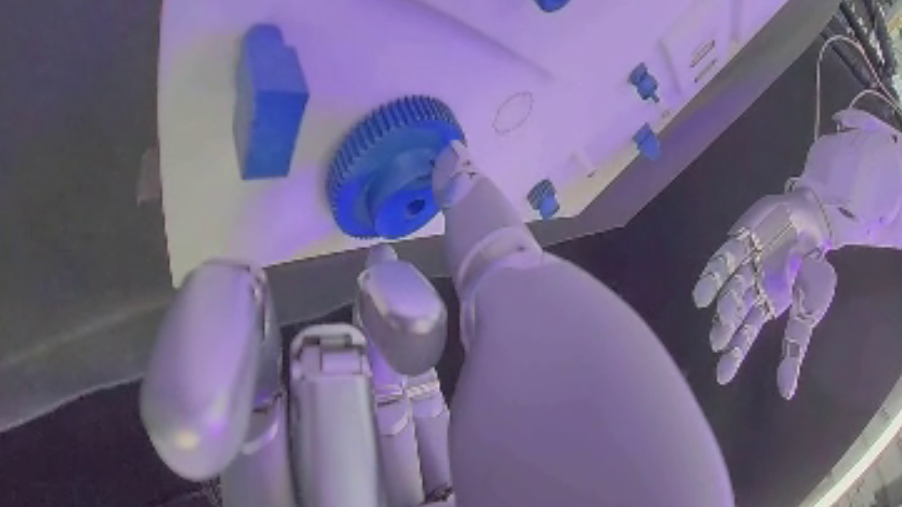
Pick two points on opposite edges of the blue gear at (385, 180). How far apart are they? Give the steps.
True span ≈ 5.5 cm
Edge pixels: (366, 238), (415, 96)
Apparent span = √((415 - 366)² + (238 - 96)²) = 150 px
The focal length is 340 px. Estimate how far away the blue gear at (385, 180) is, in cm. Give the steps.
Depth = focal length × true span / apparent span = 340 × 5.5 / 150 = 12.5 cm
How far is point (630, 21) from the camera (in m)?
0.139
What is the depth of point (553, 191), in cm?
25.4
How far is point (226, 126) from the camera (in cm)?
7.5
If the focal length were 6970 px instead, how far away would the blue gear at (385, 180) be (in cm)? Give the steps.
Depth = focal length × true span / apparent span = 6970 × 5.5 / 150 = 255.6 cm
